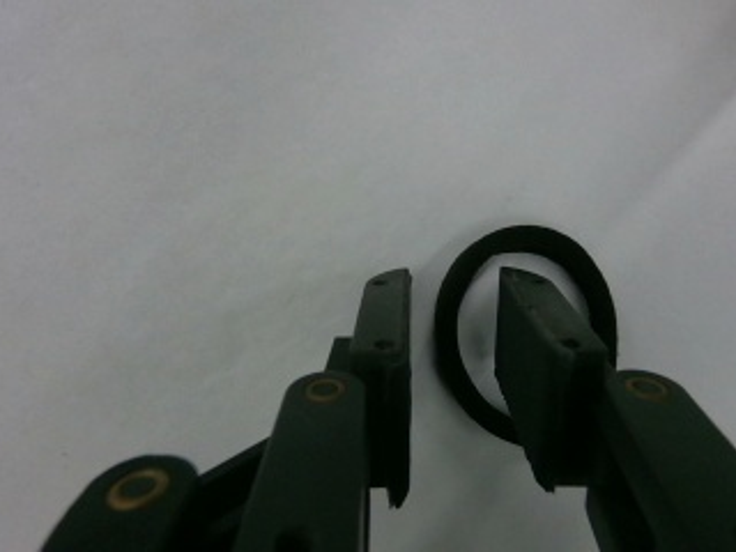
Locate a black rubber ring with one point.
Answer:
(525,247)

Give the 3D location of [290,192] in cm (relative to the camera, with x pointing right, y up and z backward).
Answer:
(-1.7, 1.9, -11.4)

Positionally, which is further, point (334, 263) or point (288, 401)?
point (334, 263)

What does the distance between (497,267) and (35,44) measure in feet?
0.375

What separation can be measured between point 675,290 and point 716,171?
3.0 cm

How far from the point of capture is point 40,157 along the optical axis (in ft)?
0.382

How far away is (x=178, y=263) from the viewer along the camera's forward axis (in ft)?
0.377

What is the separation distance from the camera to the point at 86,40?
11.6 cm

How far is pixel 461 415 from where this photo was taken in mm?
112

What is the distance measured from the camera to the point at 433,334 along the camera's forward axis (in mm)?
113

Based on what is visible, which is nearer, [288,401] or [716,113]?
[288,401]

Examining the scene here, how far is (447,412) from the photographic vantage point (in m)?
0.113

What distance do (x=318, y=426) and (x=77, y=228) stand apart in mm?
85

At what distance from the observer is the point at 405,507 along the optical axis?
112 millimetres

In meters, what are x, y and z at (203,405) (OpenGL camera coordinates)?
(-0.036, -0.029, -0.114)

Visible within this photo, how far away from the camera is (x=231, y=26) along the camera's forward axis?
11.5cm

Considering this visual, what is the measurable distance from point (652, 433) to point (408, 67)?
9.1 centimetres
